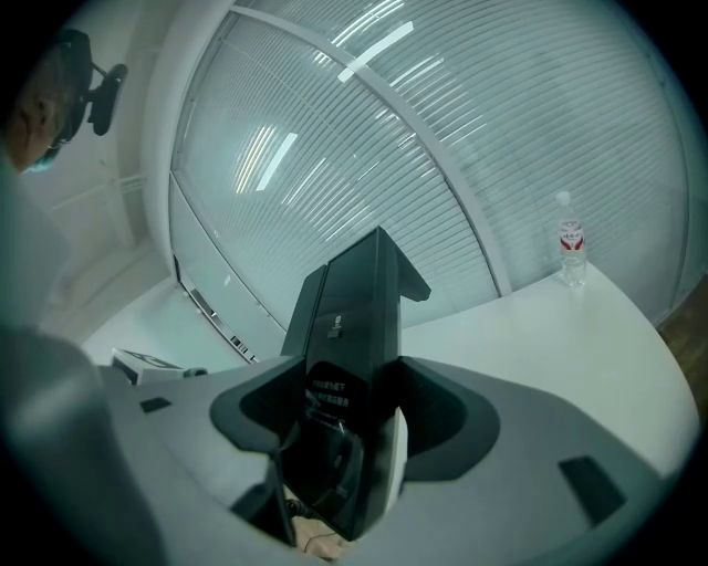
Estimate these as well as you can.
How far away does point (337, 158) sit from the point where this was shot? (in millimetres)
428 millimeters
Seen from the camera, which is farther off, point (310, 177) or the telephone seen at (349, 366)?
point (310, 177)
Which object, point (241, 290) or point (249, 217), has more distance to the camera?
point (241, 290)
